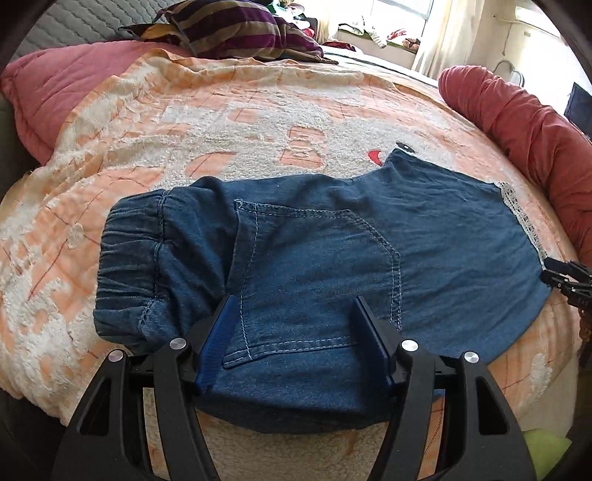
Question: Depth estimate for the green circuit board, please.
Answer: No green circuit board in view, so I can't say.

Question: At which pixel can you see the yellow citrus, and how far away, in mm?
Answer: I don't see the yellow citrus anywhere in the frame.

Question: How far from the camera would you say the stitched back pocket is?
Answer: 132 millimetres

